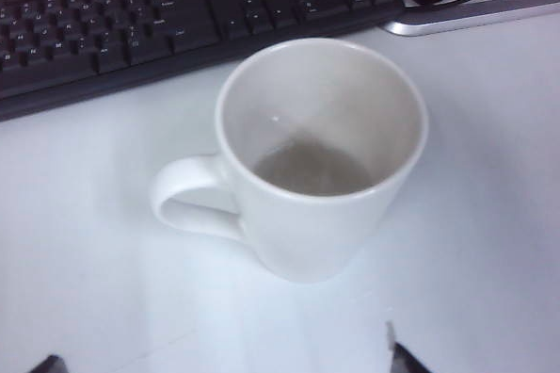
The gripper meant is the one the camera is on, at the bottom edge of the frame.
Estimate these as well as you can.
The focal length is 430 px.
Query: how much further forward from the fingertips to the white cup at pixel (320, 163)
Result: Along the tool axis, the white cup at pixel (320, 163) sits beyond the tool tip by 17.0 centimetres.
Query: what sideways move puts the gripper in line with the white cup at pixel (320, 163)?
Result: Measured sideways from the fingers, the position of the white cup at pixel (320, 163) is 4.0 centimetres to the right.
